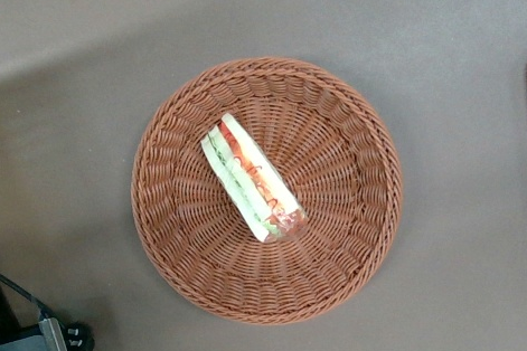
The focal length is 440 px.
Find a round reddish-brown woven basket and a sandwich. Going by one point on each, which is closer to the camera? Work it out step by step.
Round reddish-brown woven basket: at (339, 266), depth ≈ 51.1 cm
Sandwich: at (252, 179), depth ≈ 42.0 cm
Depths: 42.0 < 51.1
Closer: sandwich
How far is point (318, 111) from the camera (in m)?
0.480
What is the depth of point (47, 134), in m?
0.518
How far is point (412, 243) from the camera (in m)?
0.527
